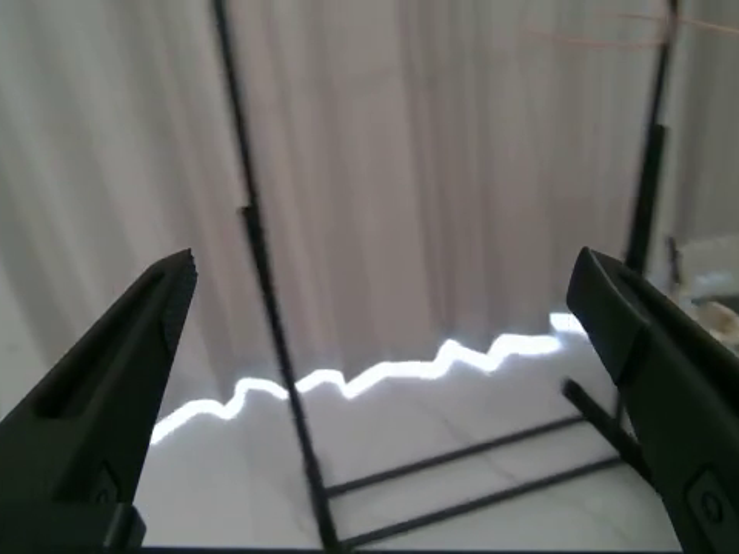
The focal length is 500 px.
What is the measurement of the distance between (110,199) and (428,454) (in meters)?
0.966

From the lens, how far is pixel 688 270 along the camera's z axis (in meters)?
1.138

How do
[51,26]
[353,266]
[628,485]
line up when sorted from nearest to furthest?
[51,26]
[628,485]
[353,266]

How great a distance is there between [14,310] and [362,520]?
931 mm

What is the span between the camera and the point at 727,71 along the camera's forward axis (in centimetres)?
143.3

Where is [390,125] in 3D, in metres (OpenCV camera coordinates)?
(0.050, -0.369, 1.224)

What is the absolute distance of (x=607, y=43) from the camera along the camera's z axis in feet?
4.240

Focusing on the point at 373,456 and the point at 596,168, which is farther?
the point at 596,168

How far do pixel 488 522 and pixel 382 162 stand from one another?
33.74 inches

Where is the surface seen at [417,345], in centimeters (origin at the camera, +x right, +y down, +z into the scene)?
(14.1, 20.2, 148.5)

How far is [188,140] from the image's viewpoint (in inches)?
44.27

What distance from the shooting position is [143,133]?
41.87 inches

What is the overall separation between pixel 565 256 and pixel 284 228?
832mm

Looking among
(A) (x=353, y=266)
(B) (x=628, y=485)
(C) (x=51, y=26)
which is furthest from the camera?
(A) (x=353, y=266)

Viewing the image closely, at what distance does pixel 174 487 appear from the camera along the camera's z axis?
1.200 meters

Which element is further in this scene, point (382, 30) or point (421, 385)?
point (421, 385)

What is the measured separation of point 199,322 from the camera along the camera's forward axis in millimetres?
1242

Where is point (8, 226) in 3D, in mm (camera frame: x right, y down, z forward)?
(-793, -110, 1052)

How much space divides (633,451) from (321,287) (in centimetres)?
83.0

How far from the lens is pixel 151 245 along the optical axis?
3.792ft

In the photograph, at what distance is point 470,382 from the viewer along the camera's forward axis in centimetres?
144.4

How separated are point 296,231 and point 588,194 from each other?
33.10 inches

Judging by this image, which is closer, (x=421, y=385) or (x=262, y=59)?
(x=262, y=59)
